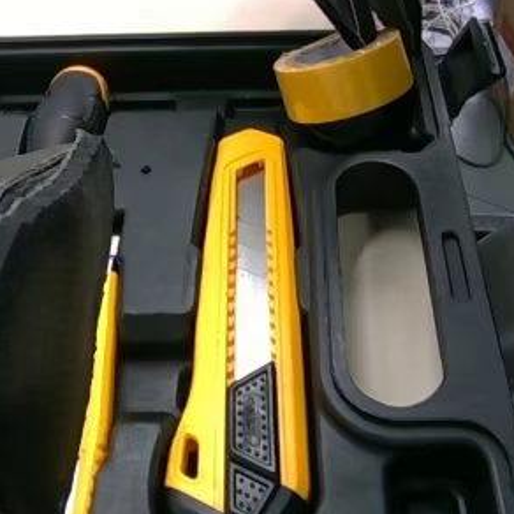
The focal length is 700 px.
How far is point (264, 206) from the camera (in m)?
0.229
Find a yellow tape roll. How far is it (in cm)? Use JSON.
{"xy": [330, 81], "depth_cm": 23.5}
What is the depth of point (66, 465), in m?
0.075
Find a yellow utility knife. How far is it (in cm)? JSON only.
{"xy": [240, 481], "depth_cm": 16.8}
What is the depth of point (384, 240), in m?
0.234
